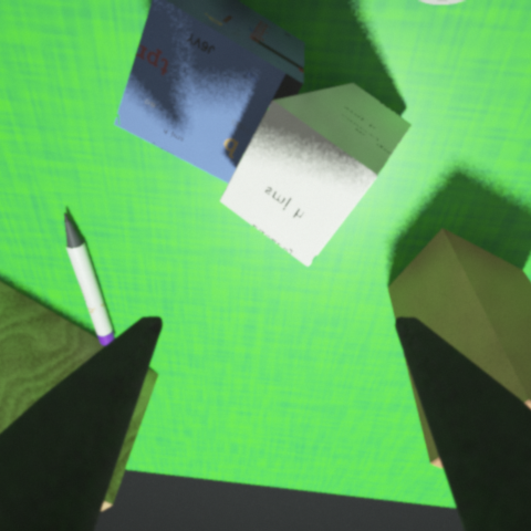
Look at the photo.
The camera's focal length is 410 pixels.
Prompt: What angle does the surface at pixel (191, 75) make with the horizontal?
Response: roughly 0°

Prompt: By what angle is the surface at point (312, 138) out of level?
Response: roughly 20°

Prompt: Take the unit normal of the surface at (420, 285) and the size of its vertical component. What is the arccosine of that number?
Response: roughly 90°

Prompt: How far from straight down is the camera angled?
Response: roughly 37°

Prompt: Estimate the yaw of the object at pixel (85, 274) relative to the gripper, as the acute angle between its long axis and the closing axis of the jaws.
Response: roughly 90°

